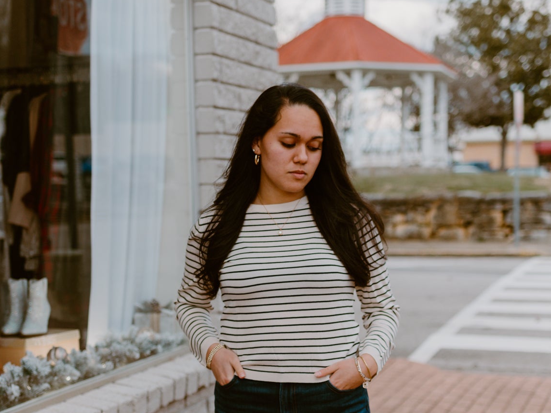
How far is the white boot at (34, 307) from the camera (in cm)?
400.8
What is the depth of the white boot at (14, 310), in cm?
405.9
